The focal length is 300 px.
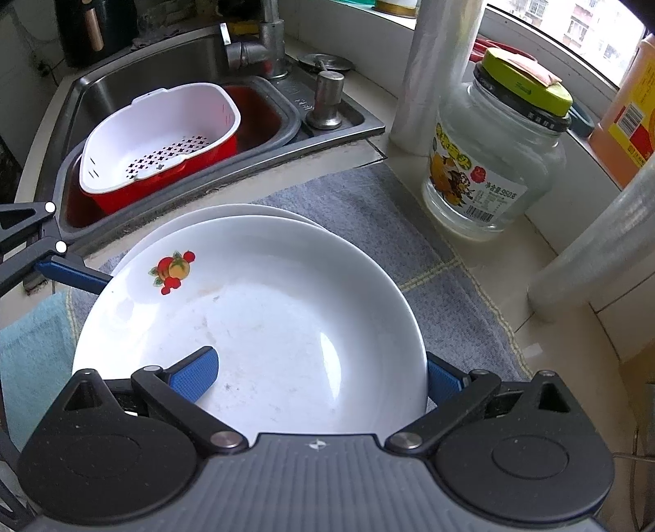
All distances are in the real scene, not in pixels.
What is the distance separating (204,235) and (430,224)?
0.586 feet

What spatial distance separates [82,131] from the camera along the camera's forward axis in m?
0.391

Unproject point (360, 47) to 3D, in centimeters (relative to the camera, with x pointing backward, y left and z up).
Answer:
(-34.8, -6.3, 34.3)

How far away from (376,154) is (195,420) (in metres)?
0.287

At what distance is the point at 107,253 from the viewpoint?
0.221 m

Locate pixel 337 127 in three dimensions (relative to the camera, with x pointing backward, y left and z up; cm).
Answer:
(-30.9, -2.3, 17.1)

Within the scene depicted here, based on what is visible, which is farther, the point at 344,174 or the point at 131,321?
the point at 344,174

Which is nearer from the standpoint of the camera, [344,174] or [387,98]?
[344,174]

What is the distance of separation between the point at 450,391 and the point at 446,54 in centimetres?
25.7

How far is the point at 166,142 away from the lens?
1.260 feet

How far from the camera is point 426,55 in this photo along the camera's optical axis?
200 millimetres

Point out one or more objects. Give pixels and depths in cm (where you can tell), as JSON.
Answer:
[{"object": "teal towel", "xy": [33, 348]}, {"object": "white colander", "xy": [164, 139], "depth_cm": 38.2}, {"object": "glass jar", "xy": [491, 164]}, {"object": "white plate", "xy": [287, 327], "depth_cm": 15.4}]

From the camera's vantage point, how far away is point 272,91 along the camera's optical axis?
1.138 ft

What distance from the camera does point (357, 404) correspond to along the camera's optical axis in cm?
13.2

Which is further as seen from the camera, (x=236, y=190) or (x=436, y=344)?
(x=236, y=190)

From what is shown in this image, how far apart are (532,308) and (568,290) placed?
0.137 ft

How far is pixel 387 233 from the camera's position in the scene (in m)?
0.234

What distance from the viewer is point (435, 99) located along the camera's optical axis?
9.04 inches
